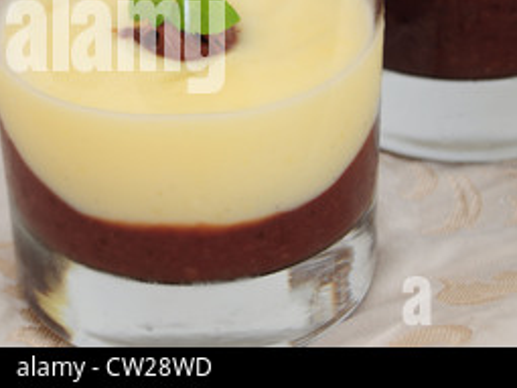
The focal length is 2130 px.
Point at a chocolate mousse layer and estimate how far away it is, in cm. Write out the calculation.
Pixel: (189, 242)
Edges: (15, 234), (355, 222)
Size in the image = sqrt((355 - 15)**2 + (234 - 222)**2) = 340 px
Actual size ~ 6.7 cm
Distance = focal length * actual size / size in the image = 2130 * 6.7 / 340 = 42.0 cm
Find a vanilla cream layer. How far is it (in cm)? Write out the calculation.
Pixel: (183, 131)
Edges: (5, 122), (378, 70)
Size in the image = sqrt((378 - 5)**2 + (122 - 70)**2) = 377 px
Actual size ~ 7.3 cm
Distance = focal length * actual size / size in the image = 2130 * 7.3 / 377 = 41.2 cm
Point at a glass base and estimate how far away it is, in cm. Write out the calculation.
Pixel: (197, 303)
Edges: (31, 303), (367, 287)
Size in the image = sqrt((367 - 31)**2 + (303 - 287)**2) = 336 px
Actual size ~ 6.8 cm
Distance = focal length * actual size / size in the image = 2130 * 6.8 / 336 = 43.1 cm
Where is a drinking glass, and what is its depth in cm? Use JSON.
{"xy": [183, 66], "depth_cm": 41.0}
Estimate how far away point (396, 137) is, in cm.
49.5
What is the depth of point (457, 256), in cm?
45.9
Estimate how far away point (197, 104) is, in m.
0.402
